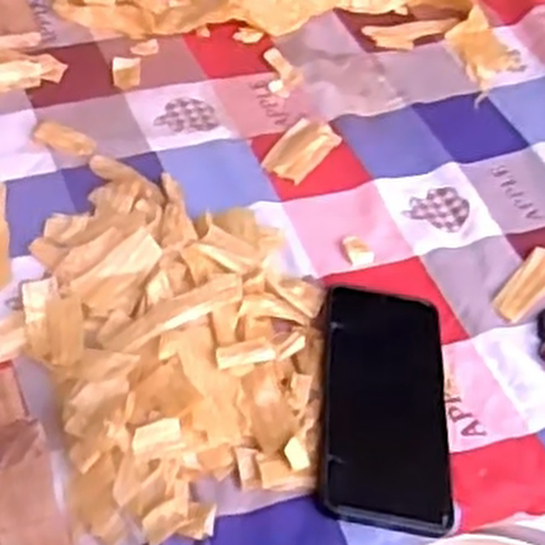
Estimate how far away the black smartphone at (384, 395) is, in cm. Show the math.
Edge pixels: (394, 294), (386, 529)
Actual span parallel to the image plane ≈ 14.8 cm
Span in pixels = sqrt((394 - 386)^2 + (529 - 294)^2) = 235 px
Focal length ≈ 900 px
Depth = focal length * actual span / span in pixels = 900 * 14.8 / 235 = 56.7 cm
